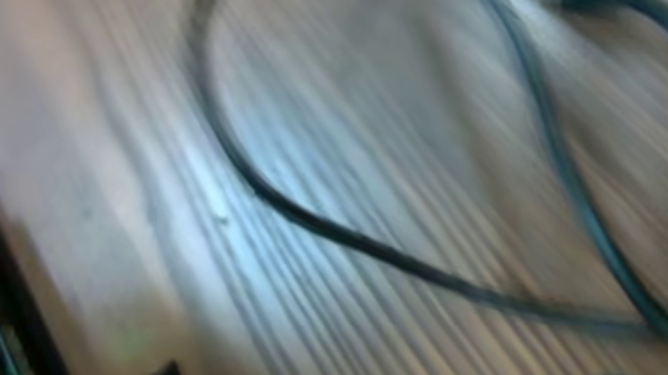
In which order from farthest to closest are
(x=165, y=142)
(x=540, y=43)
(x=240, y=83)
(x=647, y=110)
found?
(x=165, y=142)
(x=240, y=83)
(x=540, y=43)
(x=647, y=110)

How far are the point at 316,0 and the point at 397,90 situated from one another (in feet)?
0.186

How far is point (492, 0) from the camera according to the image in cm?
21.6

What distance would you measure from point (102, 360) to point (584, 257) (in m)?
0.251

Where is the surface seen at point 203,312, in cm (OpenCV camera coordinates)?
(-5.9, 5.7, 29.3)

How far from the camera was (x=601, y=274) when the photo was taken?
0.193 meters

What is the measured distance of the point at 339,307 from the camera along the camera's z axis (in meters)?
0.251

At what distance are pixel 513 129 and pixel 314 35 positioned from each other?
9.7cm

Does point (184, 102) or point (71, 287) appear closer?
point (184, 102)

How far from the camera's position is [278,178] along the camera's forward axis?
0.270 meters

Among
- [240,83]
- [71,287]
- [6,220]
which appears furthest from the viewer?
[6,220]

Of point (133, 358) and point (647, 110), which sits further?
point (133, 358)

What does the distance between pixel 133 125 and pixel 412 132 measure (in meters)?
0.159

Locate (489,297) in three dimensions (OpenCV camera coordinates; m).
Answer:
(0.055, 0.039, 0.215)

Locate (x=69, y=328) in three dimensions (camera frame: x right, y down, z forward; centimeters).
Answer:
(-14.1, 7.6, 34.9)

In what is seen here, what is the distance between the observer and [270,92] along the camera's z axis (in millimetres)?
274

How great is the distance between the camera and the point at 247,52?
28.2 centimetres

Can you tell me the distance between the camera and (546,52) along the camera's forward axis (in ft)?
0.674

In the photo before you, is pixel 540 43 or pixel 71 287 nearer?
pixel 540 43

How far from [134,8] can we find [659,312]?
0.279 meters

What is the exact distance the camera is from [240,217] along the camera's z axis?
281 millimetres

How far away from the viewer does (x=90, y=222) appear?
341mm
